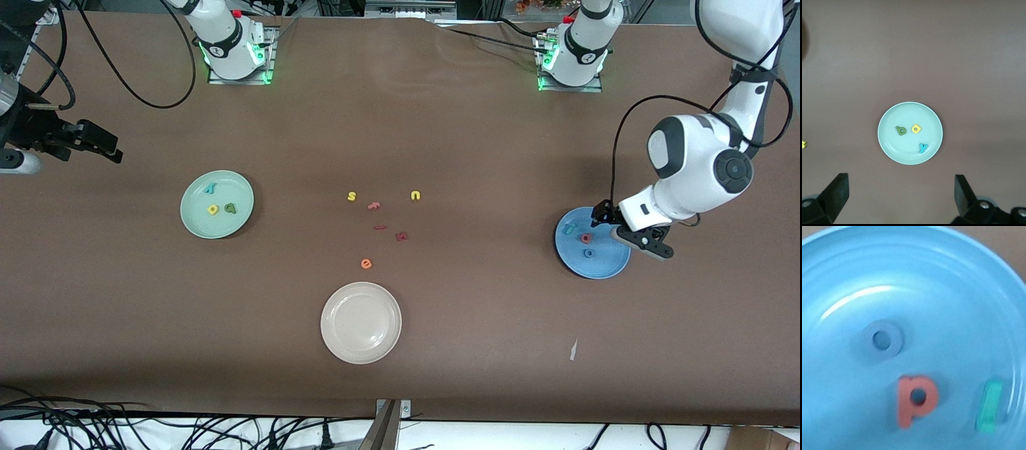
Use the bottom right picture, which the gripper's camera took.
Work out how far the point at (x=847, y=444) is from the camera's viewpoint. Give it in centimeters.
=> 27.2 cm.
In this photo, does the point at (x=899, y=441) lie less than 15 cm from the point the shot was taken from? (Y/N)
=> N.
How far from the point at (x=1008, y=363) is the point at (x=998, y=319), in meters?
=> Straight line: 0.029 m.
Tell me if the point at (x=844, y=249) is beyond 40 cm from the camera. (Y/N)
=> N.
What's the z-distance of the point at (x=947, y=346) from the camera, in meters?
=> Roughly 0.267 m from the viewpoint.
